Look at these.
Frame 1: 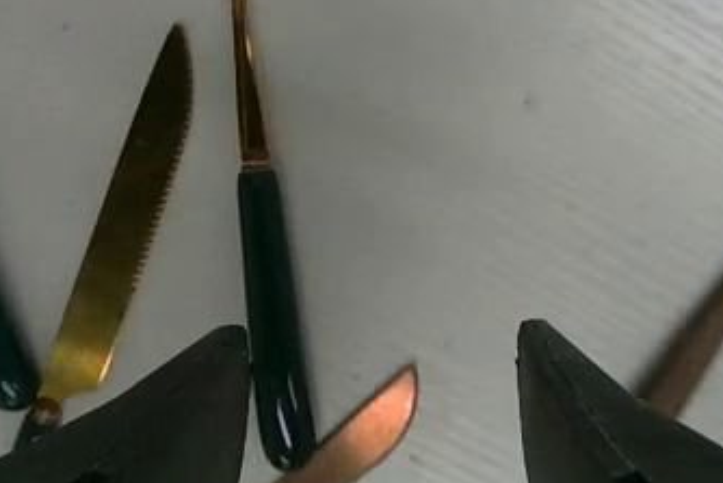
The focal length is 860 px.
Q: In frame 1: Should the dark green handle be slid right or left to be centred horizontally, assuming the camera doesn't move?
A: right
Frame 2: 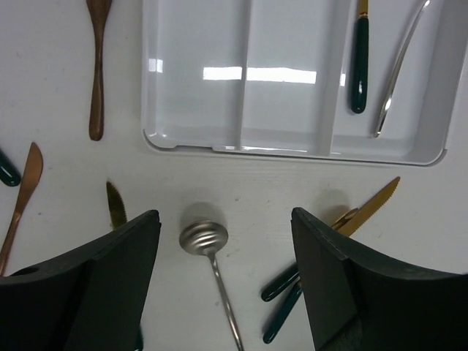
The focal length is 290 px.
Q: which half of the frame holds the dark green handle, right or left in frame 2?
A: right
